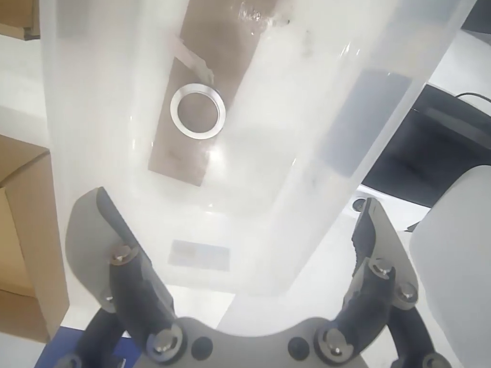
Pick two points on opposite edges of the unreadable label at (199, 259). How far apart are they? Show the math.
True span ≈ 2.6 cm
Opposite edges: (198, 268), (201, 243)
Apparent span = sqrt((201 - 198)^2 + (268 - 243)^2) = 25 px
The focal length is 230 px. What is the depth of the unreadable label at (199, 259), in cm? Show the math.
Depth = focal length * true span / apparent span = 230 * 2.6 / 25 = 23.9 cm
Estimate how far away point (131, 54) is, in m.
0.19
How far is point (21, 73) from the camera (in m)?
0.19
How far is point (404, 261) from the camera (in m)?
0.09
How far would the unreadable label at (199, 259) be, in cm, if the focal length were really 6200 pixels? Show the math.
Depth = focal length * true span / apparent span = 6200 * 2.6 / 25 = 644.8 cm
